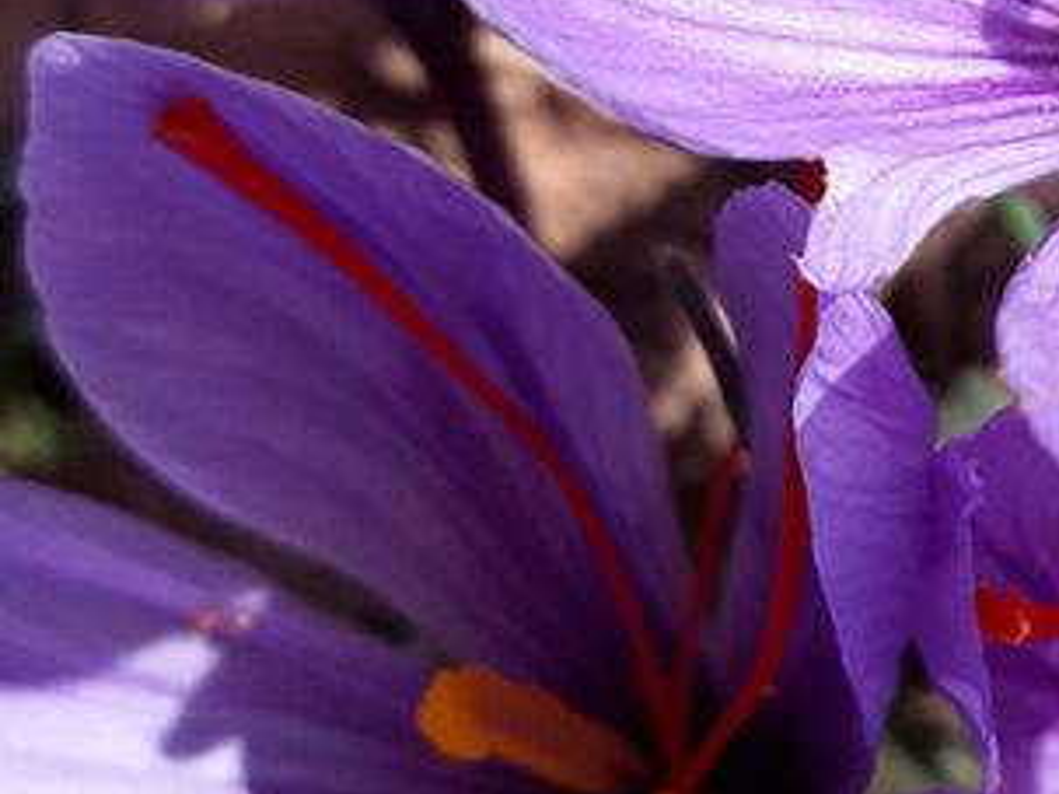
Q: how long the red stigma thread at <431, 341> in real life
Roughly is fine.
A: Maybe 31 mm.
